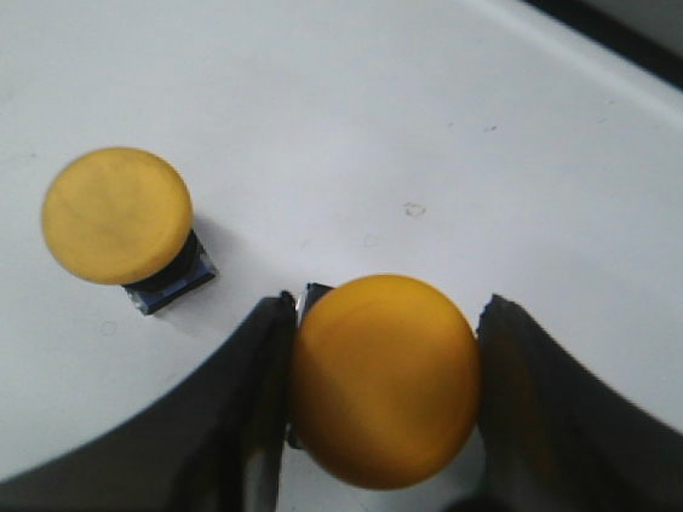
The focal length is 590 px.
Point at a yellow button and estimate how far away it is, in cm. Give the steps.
Position in the image: (116, 207)
Edges: (117, 148), (117, 283)
Apparent size = 283 − 148 = 135 px
Physical size ≈ 3.7 cm
Depth = focal length × physical size ÷ apparent size = 590 × 3.7 ÷ 135 = 16.2 cm
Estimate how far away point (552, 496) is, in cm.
8.4
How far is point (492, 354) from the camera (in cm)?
11.8
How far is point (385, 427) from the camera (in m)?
0.109
